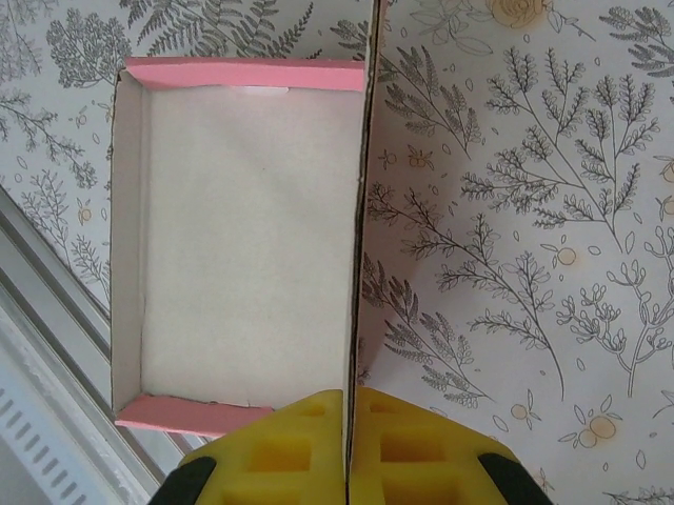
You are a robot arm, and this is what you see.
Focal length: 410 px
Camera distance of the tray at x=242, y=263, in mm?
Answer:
About 242 mm.
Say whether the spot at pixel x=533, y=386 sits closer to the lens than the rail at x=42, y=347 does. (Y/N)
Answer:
Y.
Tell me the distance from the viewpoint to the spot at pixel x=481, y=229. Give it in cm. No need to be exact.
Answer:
The spot at pixel x=481, y=229 sits about 23 cm away.
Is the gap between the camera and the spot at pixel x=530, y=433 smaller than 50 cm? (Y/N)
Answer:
Y.
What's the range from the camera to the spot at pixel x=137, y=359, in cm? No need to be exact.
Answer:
The spot at pixel x=137, y=359 sits about 25 cm away.
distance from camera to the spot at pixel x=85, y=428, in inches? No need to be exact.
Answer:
About 11 in from the camera.
